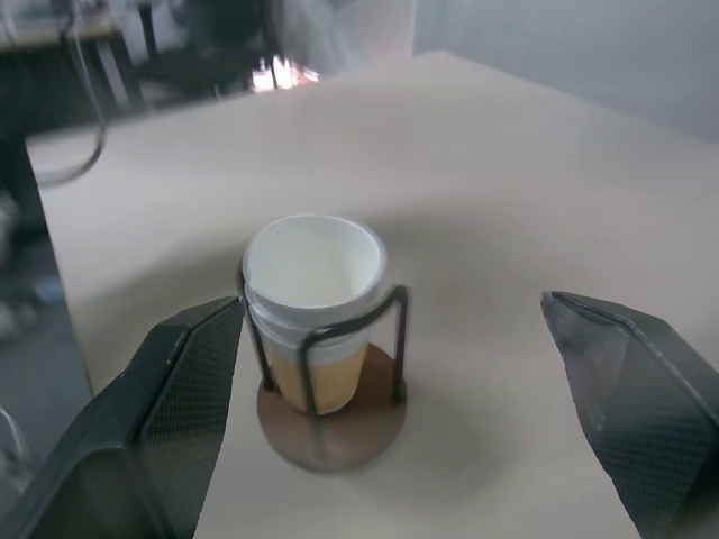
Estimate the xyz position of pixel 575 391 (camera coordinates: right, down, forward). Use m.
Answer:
(0.045, 0.025, 0.089)

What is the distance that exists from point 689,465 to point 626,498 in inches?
0.68

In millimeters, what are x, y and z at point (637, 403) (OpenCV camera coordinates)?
(46, 22, 71)

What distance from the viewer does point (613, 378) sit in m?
0.076

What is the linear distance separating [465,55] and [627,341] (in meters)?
0.982

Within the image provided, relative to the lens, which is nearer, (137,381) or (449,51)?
(137,381)

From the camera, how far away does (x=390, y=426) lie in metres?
0.282

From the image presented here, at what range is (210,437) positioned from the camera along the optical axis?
80 mm

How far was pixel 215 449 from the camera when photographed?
3.25 inches

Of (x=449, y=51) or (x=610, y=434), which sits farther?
(x=449, y=51)

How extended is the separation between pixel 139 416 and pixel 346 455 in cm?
23.3

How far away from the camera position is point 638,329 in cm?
7.2

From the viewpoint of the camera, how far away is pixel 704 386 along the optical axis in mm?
62

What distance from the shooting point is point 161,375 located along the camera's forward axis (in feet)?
0.214

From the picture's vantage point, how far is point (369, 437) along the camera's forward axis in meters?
0.277

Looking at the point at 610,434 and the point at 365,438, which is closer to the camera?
the point at 610,434

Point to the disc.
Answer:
(331, 425)
